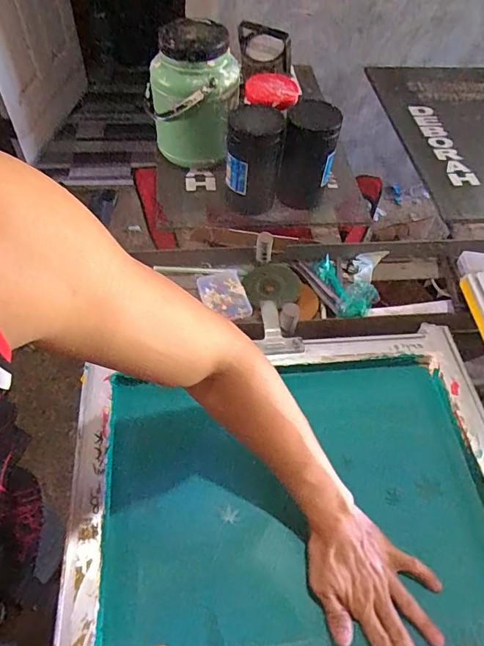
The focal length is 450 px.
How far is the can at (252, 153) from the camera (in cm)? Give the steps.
Edges: (259, 105), (247, 215)
Physical size ~ 20.0 cm
Size in pixels = sqrt((259 - 247)**2 + (215 - 105)**2) = 111 px
Depth = focal length * physical size / size in pixels = 450 * 20.0 / 111 = 81.1 cm
